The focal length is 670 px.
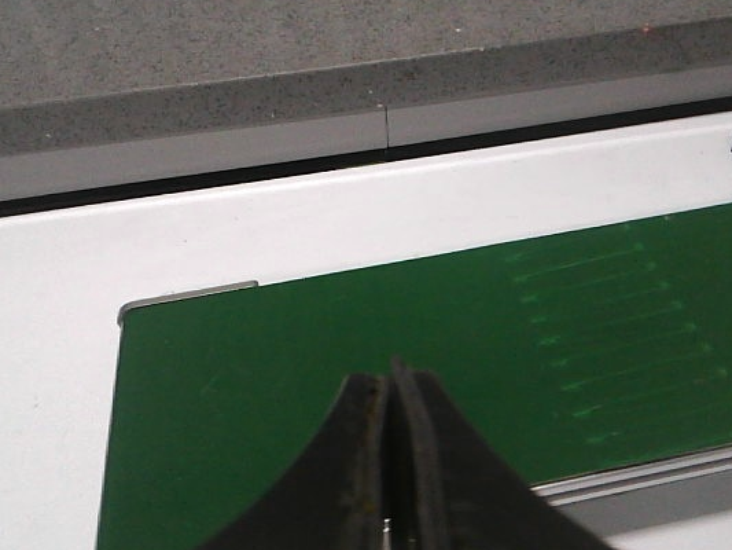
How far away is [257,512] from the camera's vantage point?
73 millimetres

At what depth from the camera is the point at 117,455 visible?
324mm

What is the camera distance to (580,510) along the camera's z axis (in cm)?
34.0

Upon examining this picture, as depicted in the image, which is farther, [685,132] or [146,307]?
[685,132]

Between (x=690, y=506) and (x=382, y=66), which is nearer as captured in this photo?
(x=690, y=506)

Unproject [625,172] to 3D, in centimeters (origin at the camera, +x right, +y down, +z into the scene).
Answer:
(20.7, -8.2, 53.2)

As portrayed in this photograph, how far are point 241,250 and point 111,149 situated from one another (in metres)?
0.134

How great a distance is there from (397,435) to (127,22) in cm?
55.9

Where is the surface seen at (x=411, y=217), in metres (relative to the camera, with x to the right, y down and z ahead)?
(0.035, -0.044, 0.518)

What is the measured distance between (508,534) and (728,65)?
59.8cm

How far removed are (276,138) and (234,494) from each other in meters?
0.317

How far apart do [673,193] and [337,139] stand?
26.7 cm

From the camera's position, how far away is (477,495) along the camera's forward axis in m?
0.075

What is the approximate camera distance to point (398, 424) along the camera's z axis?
0.108 metres

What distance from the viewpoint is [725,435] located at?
0.302 metres

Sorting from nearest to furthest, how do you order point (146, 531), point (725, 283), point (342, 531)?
point (342, 531)
point (146, 531)
point (725, 283)

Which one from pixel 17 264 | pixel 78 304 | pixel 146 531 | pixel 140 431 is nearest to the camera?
pixel 146 531

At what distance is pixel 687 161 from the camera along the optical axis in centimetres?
53.5

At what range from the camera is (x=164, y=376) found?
13.88 inches

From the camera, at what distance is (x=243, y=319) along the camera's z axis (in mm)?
373

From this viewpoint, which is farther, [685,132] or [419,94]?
[685,132]

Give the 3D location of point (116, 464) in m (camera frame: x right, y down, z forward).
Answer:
(-0.116, 0.088, 0.321)
